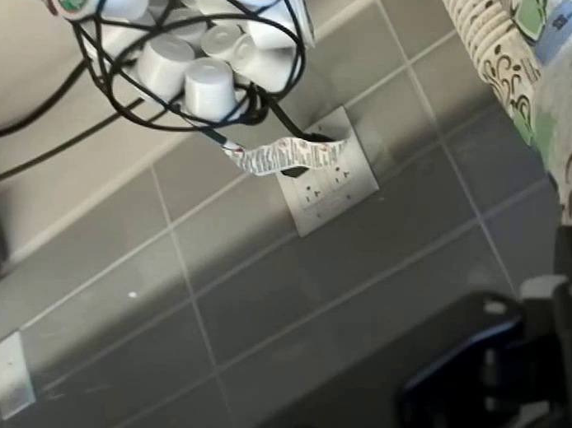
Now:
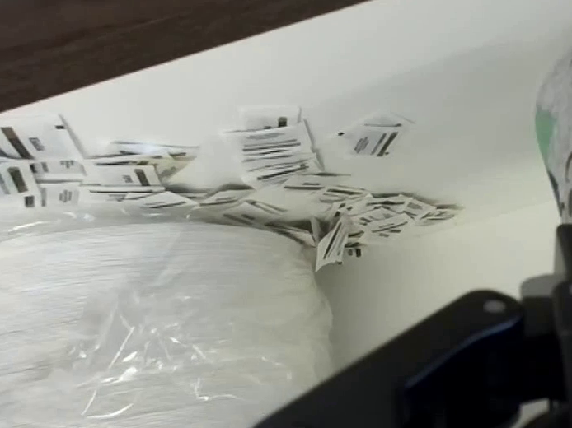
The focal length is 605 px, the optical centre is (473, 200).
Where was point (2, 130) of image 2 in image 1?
out of view
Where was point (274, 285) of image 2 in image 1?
out of view
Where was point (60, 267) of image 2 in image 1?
out of view
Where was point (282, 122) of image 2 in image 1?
out of view
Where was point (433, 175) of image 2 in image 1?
out of view
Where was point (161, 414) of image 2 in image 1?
out of view
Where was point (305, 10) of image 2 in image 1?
out of view
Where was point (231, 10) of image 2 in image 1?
out of view
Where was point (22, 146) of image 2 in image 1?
out of view
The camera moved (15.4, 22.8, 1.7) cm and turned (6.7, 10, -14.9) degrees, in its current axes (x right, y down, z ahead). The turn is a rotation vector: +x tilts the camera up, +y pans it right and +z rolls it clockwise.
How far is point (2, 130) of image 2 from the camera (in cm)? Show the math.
In image 1: out of view, so can't triangulate
Estimated depth ~ 23.7 cm
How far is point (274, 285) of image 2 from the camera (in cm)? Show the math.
In image 1: out of view, so can't triangulate
Estimated depth ~ 35.7 cm
